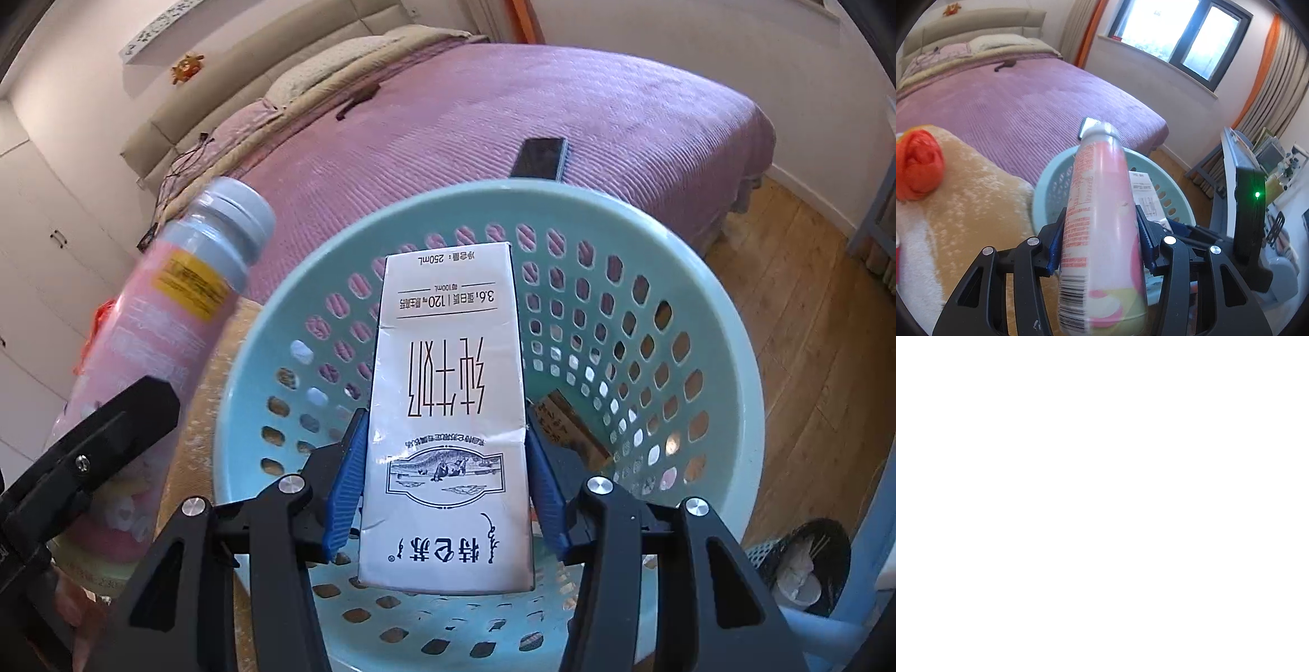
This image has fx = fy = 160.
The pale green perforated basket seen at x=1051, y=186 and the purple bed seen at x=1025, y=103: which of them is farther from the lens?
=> The purple bed.
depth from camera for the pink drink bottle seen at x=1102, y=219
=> 8.8 centimetres.
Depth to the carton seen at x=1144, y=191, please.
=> 22.1 centimetres.
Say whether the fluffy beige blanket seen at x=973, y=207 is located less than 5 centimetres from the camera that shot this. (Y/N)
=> N.
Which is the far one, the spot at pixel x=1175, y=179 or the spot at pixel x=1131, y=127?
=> The spot at pixel x=1175, y=179.
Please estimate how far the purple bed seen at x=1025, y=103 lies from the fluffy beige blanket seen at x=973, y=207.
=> 62.9 centimetres.
